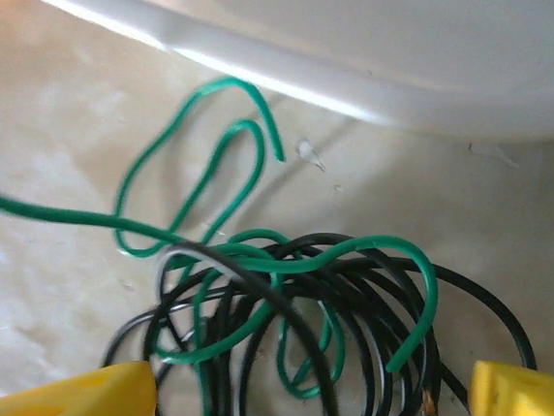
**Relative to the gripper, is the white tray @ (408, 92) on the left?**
No.

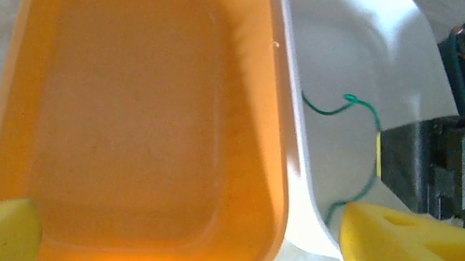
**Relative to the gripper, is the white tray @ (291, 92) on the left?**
No.

